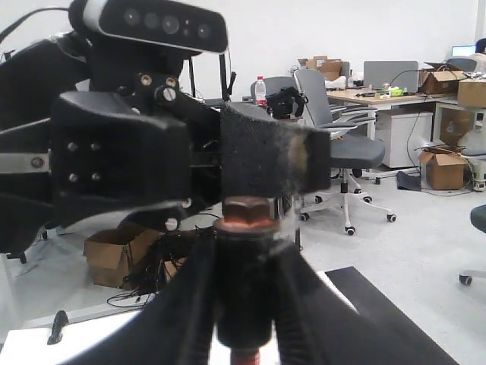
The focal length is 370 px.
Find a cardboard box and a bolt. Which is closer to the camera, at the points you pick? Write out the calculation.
Cardboard box: at (441, 167), depth: about 306.7 cm
Bolt: at (146, 80), depth: about 18.2 cm
Comparison: 18.2 < 306.7
Closer: bolt
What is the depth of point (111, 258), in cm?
202.2
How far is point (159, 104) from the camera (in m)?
0.18
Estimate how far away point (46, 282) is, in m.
2.19
